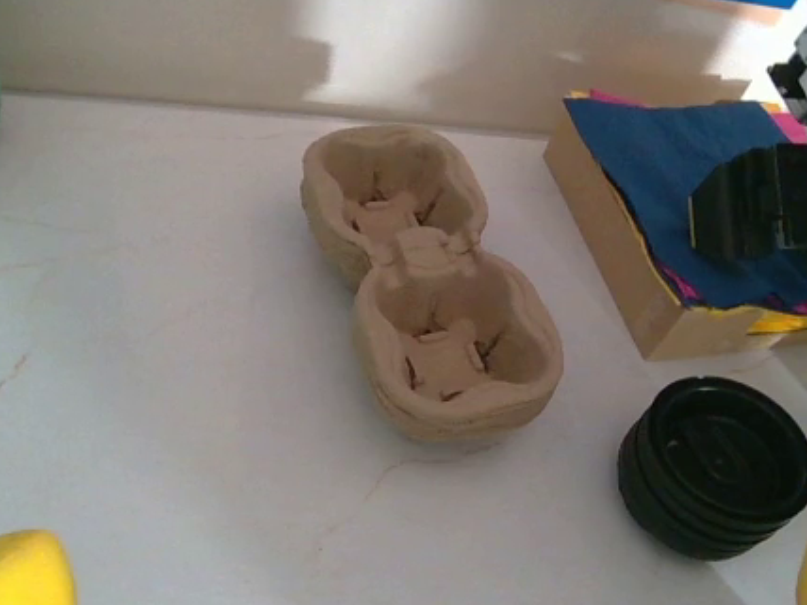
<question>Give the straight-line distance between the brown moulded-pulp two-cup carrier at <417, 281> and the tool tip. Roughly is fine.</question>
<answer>13 inches</answer>
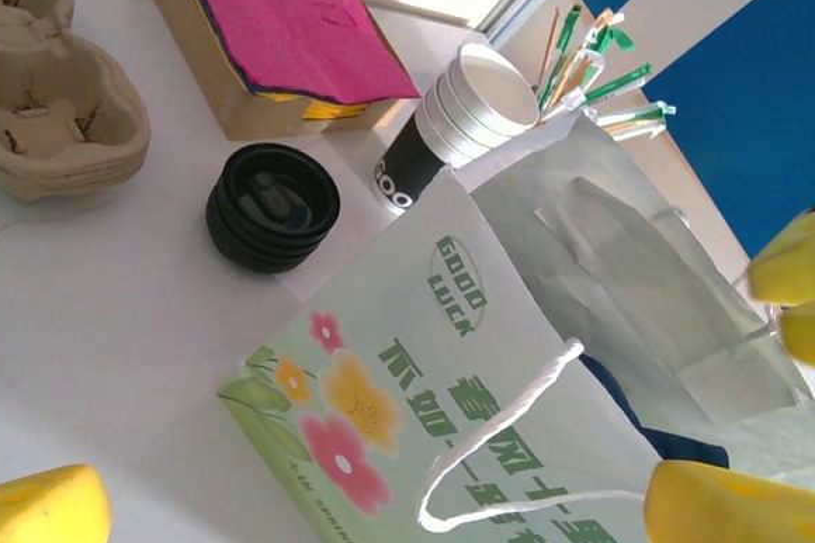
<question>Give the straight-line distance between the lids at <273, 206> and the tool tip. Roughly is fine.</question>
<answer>13 inches</answer>
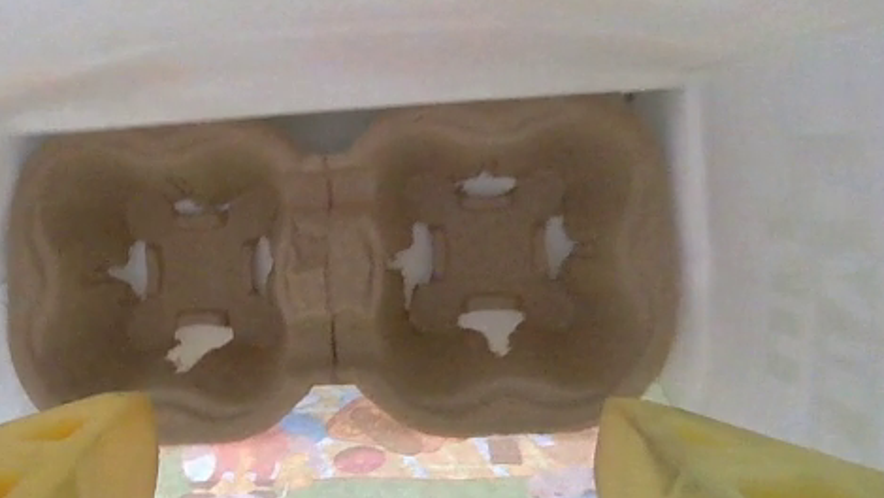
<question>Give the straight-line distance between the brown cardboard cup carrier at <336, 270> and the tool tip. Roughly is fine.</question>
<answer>6 inches</answer>
